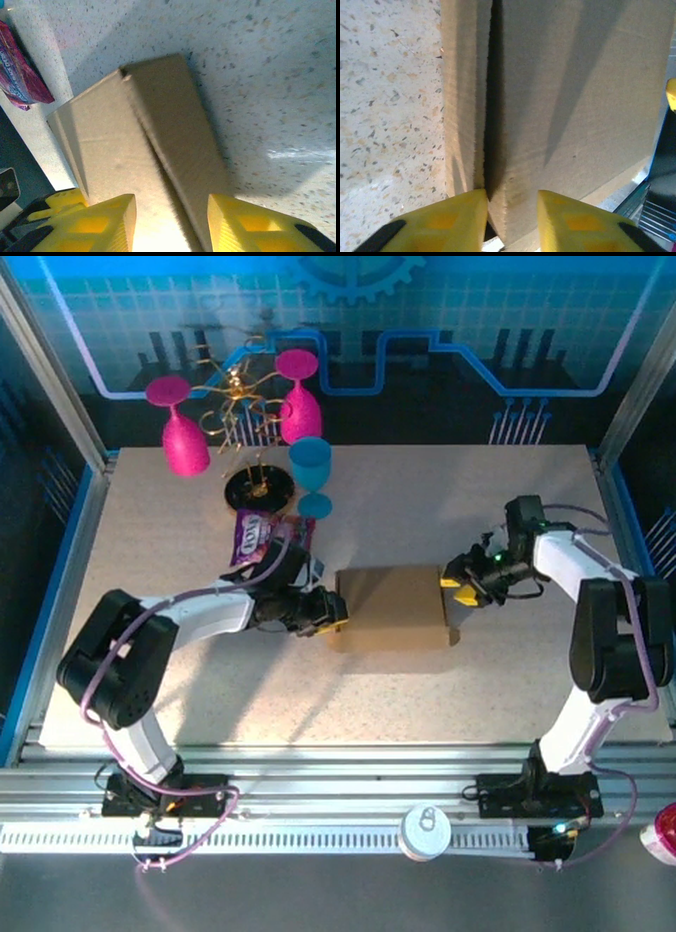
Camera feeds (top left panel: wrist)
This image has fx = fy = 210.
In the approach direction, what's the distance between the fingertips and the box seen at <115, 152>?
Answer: Estimated 49mm.
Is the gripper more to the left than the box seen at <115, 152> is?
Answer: No.
